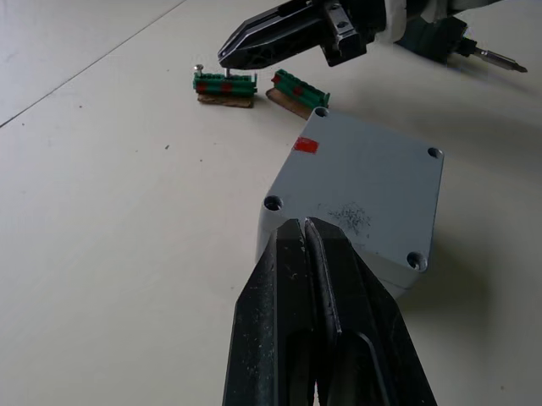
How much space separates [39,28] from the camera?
298mm

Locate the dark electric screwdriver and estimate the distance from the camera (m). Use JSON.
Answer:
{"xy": [441, 41], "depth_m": 0.315}

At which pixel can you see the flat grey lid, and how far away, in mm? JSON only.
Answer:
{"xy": [365, 191], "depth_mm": 155}

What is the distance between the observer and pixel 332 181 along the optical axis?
0.512 feet

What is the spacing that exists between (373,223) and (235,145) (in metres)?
0.130

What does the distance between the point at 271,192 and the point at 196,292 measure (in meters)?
0.072

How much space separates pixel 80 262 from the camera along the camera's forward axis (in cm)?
18.0

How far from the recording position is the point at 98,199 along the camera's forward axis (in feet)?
0.666

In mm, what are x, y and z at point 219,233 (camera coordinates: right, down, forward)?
(-31, 18, 199)

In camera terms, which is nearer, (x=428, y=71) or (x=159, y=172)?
(x=159, y=172)

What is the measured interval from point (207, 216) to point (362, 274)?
14.6cm

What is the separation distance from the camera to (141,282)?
0.177 meters

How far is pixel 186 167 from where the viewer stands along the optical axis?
0.225m

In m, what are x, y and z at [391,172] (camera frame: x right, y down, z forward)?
(0.059, -0.015, 0.164)

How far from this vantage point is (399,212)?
0.150m

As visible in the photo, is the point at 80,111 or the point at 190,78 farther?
the point at 190,78

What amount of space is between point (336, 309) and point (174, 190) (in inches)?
6.75

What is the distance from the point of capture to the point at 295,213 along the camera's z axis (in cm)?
14.4

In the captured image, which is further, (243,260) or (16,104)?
(16,104)
